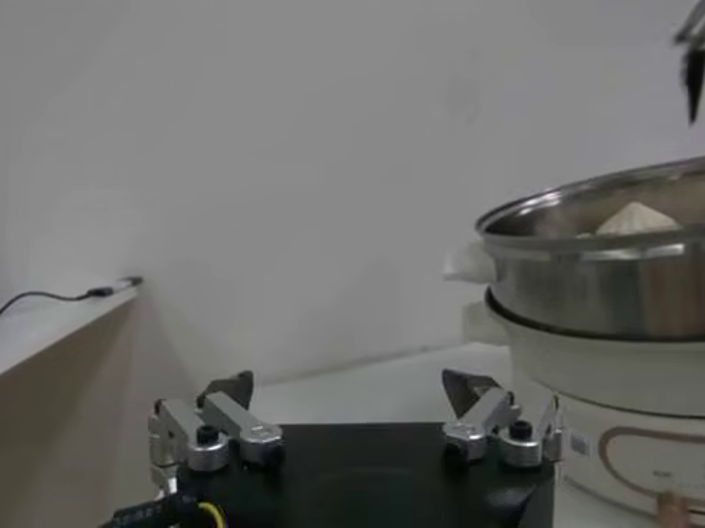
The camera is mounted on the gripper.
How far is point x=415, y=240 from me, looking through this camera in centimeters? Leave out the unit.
70.9
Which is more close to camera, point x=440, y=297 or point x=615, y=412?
point x=615, y=412
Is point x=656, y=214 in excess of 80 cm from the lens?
no
